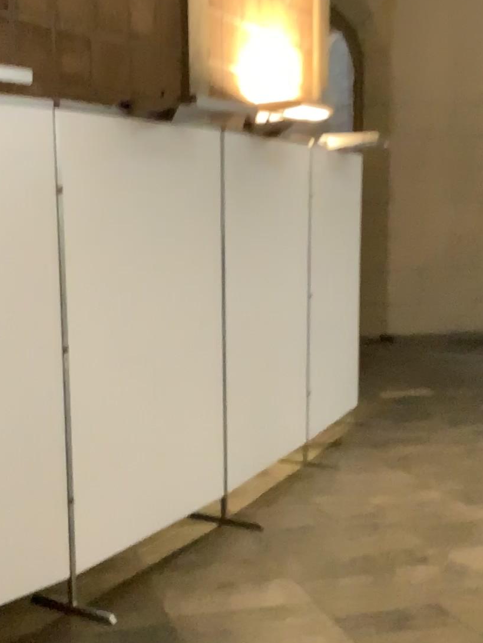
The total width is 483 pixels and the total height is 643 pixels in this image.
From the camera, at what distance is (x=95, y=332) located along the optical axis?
373 centimetres

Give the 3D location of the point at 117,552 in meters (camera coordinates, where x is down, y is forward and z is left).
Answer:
(0.98, 3.95, 0.52)

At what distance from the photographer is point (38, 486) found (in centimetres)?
350

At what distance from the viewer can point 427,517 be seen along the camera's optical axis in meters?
4.71

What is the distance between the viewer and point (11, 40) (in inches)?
145

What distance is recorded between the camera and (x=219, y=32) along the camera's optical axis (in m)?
4.86

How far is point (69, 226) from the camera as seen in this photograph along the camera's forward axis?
3557 millimetres

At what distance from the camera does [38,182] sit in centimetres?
341

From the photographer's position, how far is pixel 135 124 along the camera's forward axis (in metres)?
3.92

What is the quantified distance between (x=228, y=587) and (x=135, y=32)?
254 centimetres

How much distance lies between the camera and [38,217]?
11.2ft

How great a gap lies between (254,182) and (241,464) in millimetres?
1464

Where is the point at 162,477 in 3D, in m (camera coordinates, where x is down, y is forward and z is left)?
(0.71, 4.25, 0.36)

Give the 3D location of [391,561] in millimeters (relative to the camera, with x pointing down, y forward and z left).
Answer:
(1049, 4149, -654)
